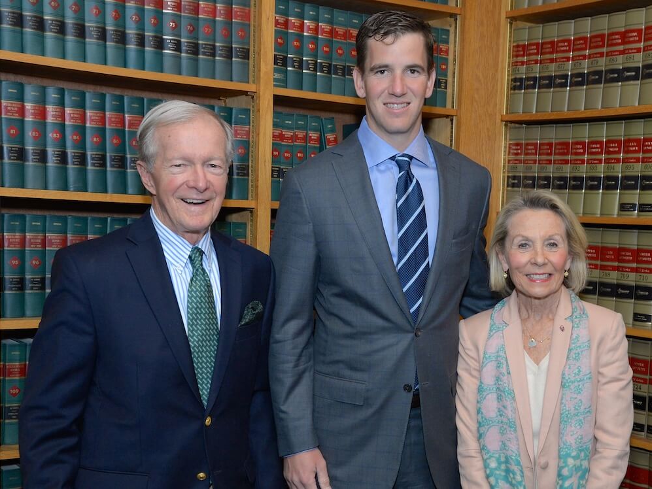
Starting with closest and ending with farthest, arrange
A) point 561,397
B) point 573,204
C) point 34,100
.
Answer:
point 561,397 < point 34,100 < point 573,204

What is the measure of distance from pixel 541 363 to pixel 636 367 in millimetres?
1061

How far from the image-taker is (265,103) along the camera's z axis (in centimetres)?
278

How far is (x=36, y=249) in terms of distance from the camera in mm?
2492

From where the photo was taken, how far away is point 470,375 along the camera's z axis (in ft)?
6.68

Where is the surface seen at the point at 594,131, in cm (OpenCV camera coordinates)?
(110, -46, 292)

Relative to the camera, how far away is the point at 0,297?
7.95 feet

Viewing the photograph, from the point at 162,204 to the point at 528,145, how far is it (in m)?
1.94

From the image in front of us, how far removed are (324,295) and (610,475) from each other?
2.93 feet

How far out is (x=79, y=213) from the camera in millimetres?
2816

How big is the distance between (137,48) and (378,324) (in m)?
1.40

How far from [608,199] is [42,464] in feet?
7.53

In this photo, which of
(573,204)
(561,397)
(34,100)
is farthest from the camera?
(573,204)

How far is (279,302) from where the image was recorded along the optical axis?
6.33 ft

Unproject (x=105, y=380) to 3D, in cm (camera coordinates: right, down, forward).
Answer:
(-49, 30, 159)

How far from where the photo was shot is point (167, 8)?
8.59 feet

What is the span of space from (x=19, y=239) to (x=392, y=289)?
1.36 meters

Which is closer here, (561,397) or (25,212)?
(561,397)

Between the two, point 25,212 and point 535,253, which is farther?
point 25,212

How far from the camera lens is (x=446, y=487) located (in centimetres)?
199

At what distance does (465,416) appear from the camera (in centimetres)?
201

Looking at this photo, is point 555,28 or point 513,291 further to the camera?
point 555,28

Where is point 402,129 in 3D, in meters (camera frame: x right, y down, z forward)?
(0.21, -0.32, 2.00)
